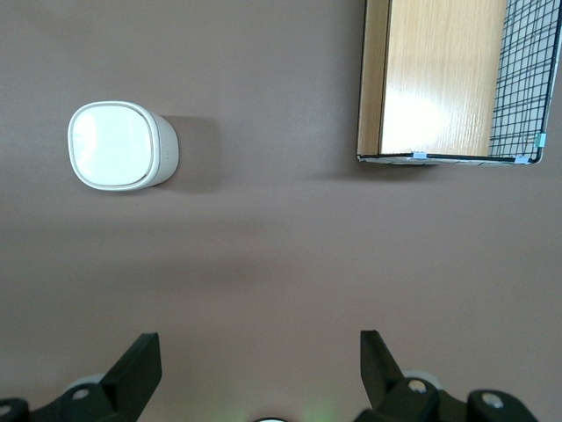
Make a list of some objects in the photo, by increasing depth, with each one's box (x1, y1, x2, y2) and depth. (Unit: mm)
wooden box: [357, 0, 530, 163]; 462 mm
white plastic container: [68, 101, 178, 191]; 492 mm

